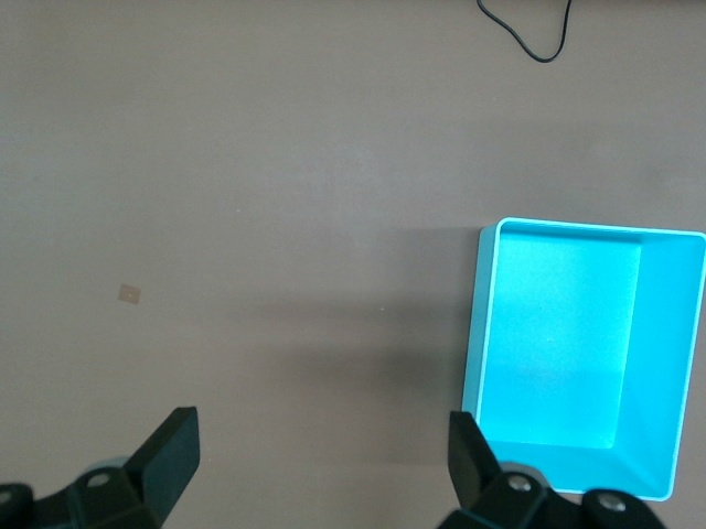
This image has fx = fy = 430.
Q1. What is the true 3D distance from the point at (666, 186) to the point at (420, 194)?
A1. 33.0 cm

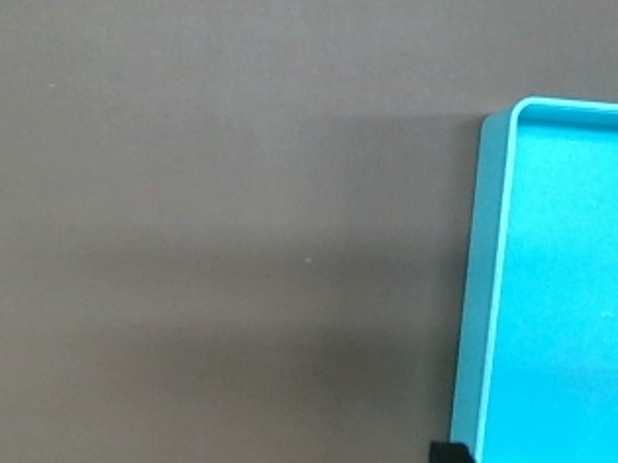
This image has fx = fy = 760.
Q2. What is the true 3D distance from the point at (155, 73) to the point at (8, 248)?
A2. 17.8 cm

